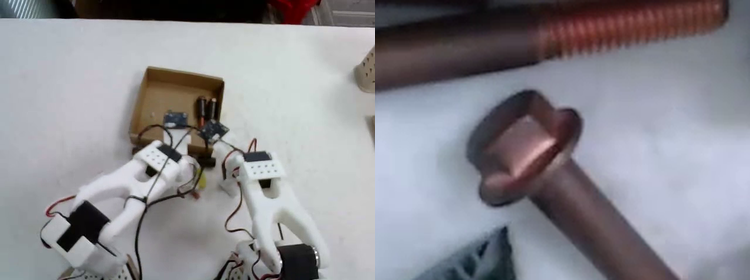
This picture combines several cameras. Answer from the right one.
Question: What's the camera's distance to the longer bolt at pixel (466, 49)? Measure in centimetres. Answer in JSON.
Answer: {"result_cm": 8.9}

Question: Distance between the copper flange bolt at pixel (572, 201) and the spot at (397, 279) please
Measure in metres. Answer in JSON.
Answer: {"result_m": 0.036}

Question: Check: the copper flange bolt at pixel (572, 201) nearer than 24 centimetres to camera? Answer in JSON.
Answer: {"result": true}

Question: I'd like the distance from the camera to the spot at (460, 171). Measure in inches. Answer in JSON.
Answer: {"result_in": 4.2}

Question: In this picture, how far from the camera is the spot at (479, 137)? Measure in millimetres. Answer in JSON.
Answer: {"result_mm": 98}

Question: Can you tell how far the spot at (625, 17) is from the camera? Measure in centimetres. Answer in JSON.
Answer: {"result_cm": 9.1}

